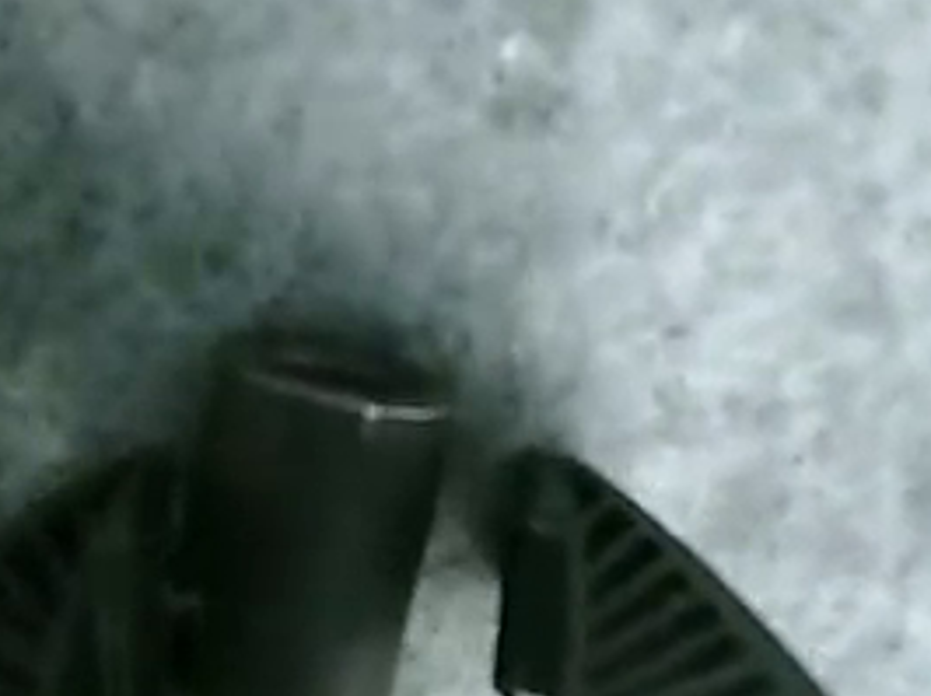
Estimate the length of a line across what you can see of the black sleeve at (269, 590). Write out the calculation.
True span ≈ 1.7 cm
Edge pixels: (168, 570), (408, 618)
Apparent span = √((408 − 168)² + (618 − 570)²) = 245 px
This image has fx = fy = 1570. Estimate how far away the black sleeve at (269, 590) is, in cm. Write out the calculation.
Distance from the camera = focal length × true span / apparent span = 1570 × 1.7 / 245 = 10.9 cm
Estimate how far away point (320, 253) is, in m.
0.12
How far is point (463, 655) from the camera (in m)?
0.12
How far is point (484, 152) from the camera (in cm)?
11.4
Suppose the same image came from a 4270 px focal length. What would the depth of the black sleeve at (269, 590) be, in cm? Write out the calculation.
Distance from the camera = focal length × true span / apparent span = 4270 × 1.7 / 245 = 29.6 cm
